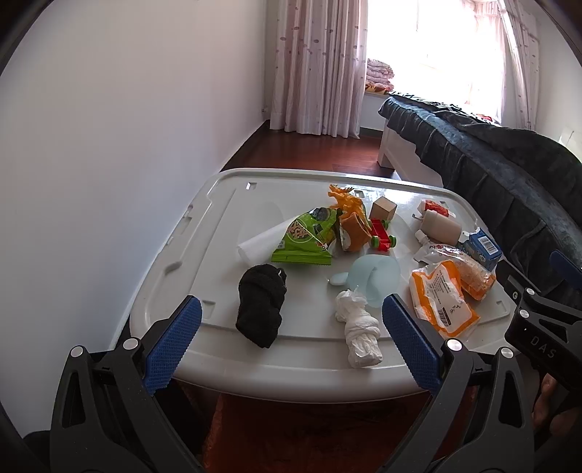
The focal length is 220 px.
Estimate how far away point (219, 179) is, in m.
0.46
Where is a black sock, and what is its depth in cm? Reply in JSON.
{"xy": [262, 306], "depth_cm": 20.2}
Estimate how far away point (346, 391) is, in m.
0.18
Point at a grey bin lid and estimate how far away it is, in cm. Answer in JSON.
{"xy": [175, 255], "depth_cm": 29.5}
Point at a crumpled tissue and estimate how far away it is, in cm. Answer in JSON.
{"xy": [358, 328], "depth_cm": 20.0}
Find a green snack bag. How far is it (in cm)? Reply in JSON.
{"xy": [309, 237], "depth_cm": 28.6}
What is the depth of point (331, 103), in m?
1.66
